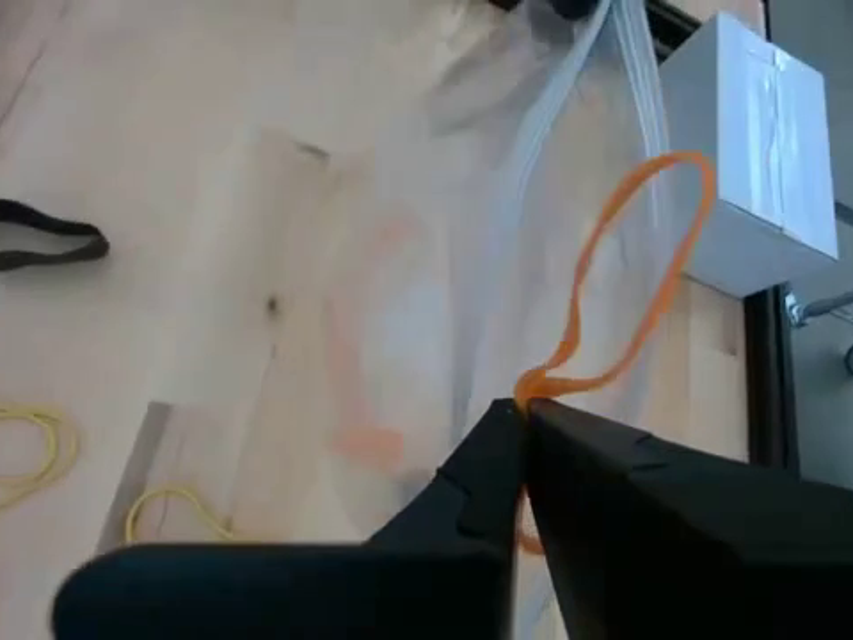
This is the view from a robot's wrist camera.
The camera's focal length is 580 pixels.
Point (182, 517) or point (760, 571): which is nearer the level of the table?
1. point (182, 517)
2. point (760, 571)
1
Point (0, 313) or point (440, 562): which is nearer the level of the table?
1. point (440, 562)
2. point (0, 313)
2
